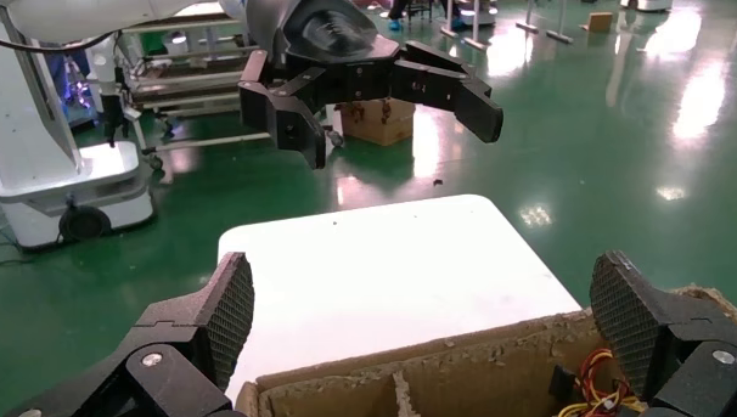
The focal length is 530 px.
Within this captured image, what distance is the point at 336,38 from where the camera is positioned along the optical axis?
35.6 centimetres

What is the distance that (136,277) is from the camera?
6.145 ft

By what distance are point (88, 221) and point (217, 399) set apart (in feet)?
7.363

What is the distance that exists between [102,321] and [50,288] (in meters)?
0.309

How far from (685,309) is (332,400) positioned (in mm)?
320

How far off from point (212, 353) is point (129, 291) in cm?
188.2

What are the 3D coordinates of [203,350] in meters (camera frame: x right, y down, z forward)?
(-0.036, 0.031, 0.115)

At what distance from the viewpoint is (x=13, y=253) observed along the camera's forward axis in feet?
6.678

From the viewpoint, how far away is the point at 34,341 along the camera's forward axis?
161.0cm

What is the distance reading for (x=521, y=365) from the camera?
0.425m

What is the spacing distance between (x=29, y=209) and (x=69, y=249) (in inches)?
7.80

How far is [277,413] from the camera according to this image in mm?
386

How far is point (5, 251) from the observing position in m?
2.049

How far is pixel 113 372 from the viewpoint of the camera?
0.098 m

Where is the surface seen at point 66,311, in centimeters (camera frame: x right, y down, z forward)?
(-97.9, 33.7, 172.4)

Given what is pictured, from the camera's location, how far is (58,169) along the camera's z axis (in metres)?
1.875

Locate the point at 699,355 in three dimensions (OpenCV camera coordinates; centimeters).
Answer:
(6.1, 2.7, 9.4)

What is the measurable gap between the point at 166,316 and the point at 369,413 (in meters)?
0.320
